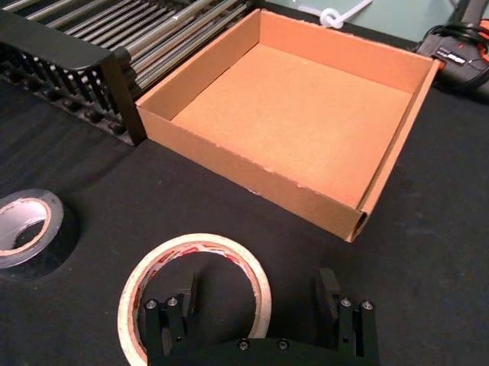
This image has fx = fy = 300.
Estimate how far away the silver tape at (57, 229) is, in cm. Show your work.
True size ~ 6.2 cm
Opposite edges: (37, 188), (37, 277)
Size in the image = 277 - 188 = 89 px
Distance = focal length * true size / size in the image = 300 * 6.2 / 89 = 20.9 cm
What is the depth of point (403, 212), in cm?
22.7
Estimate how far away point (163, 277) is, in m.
0.201
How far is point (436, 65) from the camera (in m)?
0.273
